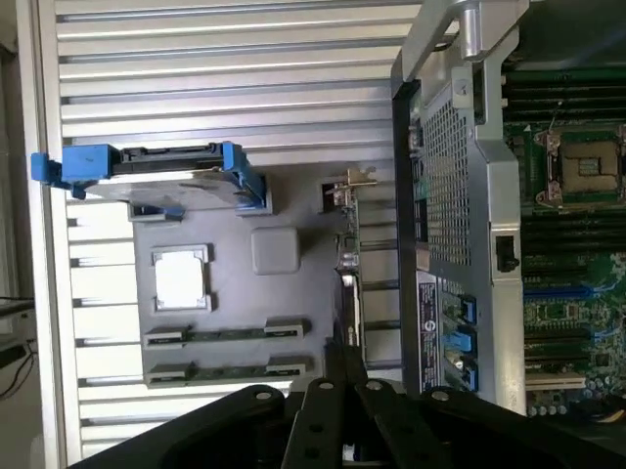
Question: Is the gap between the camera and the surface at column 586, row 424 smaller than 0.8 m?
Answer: yes

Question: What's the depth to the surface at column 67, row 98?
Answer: 0.382 m

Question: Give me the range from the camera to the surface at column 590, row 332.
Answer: 0.359 m

